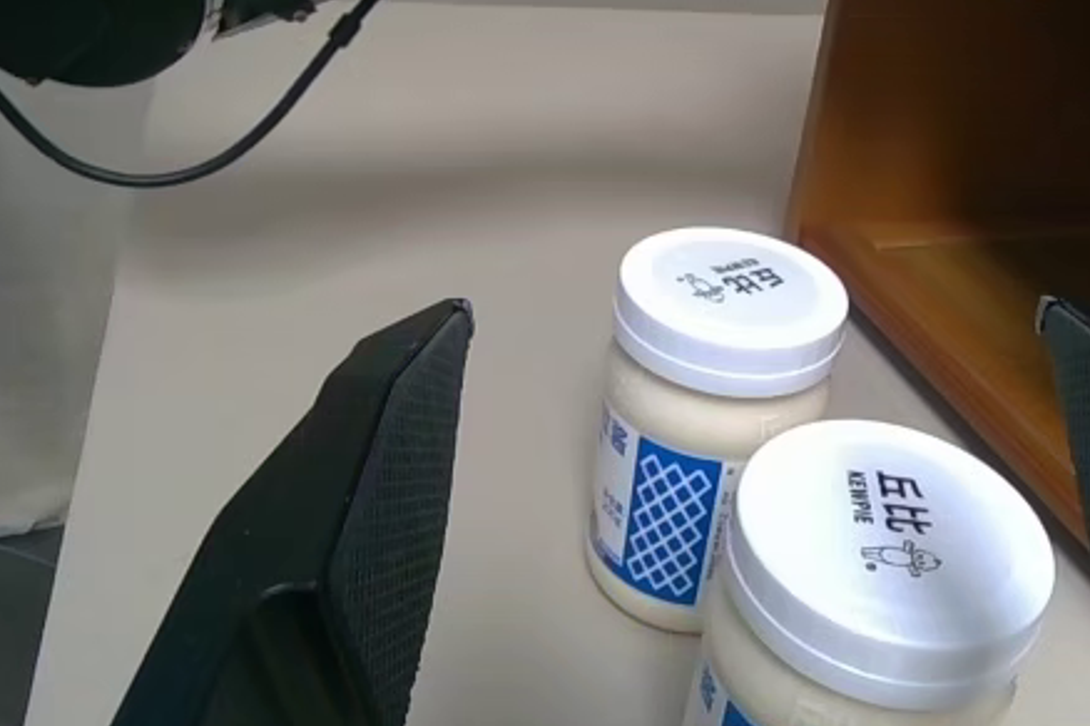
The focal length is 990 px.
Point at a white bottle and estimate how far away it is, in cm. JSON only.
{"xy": [727, 314], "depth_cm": 20.4}
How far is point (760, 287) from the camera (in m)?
0.21
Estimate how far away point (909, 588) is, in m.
0.14
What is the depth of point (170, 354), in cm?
29.5
